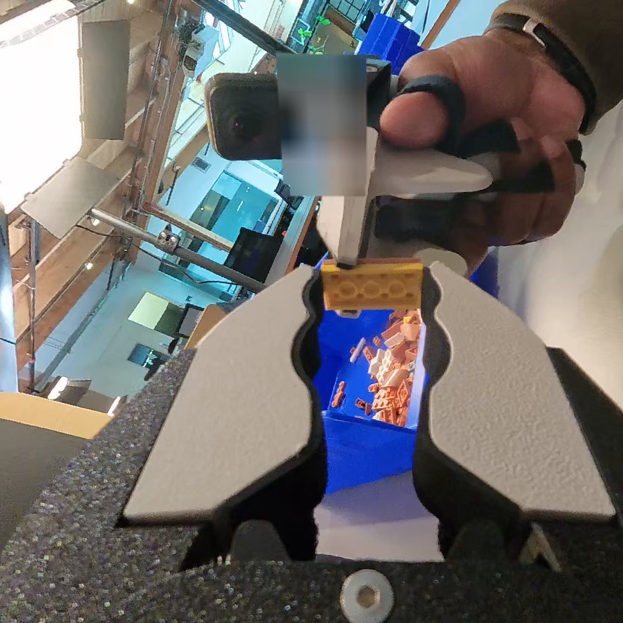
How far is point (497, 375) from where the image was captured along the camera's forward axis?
0.082 m

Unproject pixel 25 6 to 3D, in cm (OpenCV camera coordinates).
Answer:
(-36.3, -39.9, 61.7)

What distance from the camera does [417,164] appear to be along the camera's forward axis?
15.3 cm

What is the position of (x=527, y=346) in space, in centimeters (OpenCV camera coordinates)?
(4.7, 0.7, 8.8)

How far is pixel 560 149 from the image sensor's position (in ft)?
0.602

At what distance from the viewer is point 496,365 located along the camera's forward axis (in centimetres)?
8.4

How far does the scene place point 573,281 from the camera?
243 mm

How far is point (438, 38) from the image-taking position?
1437mm

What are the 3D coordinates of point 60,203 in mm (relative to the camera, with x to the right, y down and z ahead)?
(-416, -187, 810)

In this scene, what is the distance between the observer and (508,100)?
7.37 inches

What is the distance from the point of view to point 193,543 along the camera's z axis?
0.063 metres

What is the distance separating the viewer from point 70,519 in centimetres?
6.8
